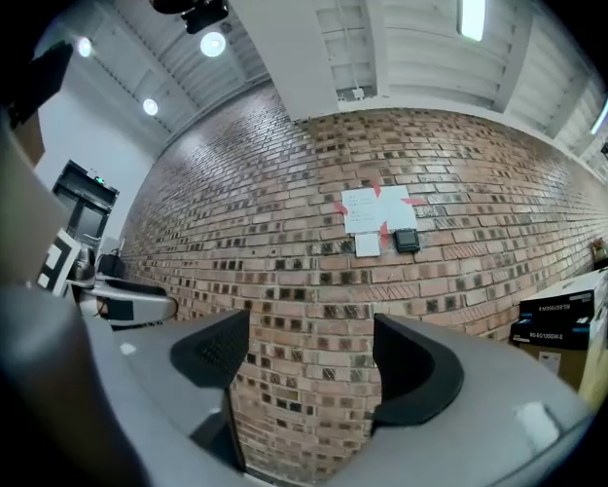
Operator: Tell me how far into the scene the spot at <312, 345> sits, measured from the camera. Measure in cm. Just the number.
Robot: 48.1
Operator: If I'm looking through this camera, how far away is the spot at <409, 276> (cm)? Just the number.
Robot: 45.1
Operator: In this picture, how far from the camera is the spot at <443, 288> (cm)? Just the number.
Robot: 39.2
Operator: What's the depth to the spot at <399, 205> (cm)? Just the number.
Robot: 53.8
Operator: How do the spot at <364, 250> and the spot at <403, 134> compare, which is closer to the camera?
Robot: spot at <364, 250>
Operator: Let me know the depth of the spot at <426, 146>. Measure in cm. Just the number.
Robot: 57.2
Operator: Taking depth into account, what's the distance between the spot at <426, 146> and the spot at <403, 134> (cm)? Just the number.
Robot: 15.5
